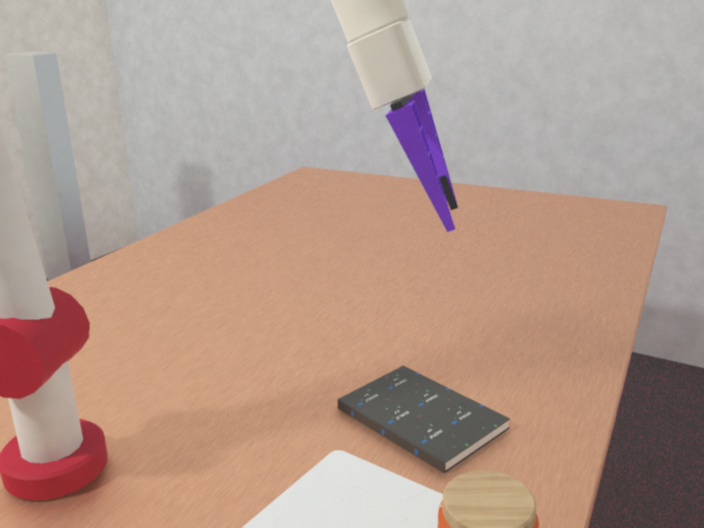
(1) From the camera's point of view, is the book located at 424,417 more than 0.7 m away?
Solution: Yes
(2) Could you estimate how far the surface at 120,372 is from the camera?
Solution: 1.05 m
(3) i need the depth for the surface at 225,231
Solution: 1.64 m
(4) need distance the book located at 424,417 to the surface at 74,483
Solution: 0.42 m
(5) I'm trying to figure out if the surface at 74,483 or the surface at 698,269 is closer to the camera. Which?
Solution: The surface at 74,483
